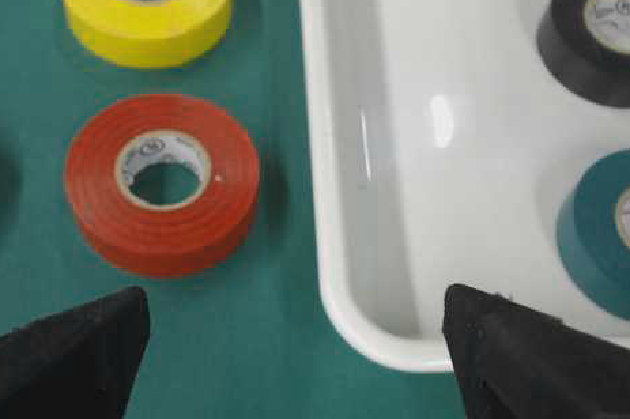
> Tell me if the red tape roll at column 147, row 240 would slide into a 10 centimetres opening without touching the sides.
yes
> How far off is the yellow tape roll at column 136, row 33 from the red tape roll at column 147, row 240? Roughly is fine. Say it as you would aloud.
ten centimetres
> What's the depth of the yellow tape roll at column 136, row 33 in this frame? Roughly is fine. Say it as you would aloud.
thirty-six centimetres
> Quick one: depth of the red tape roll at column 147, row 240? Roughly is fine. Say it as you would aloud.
thirty-two centimetres
